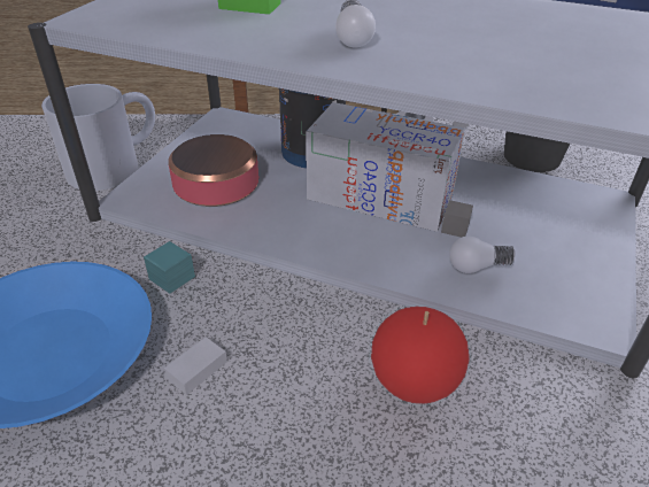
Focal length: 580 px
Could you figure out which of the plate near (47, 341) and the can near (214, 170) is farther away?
the can
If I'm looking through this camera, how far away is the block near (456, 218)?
20.1 inches
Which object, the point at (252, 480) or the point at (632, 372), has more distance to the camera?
the point at (632, 372)
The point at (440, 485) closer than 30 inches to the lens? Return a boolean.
true
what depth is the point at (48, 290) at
18.3 inches
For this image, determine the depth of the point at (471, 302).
18.0 inches
